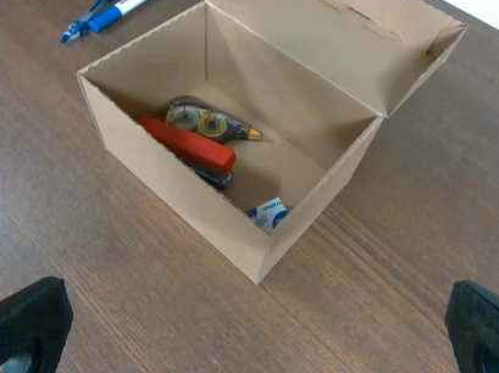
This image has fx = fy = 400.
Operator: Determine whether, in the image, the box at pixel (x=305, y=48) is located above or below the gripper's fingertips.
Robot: above
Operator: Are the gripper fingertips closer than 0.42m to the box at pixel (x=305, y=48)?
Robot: yep
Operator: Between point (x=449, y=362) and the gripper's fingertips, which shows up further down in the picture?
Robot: point (x=449, y=362)
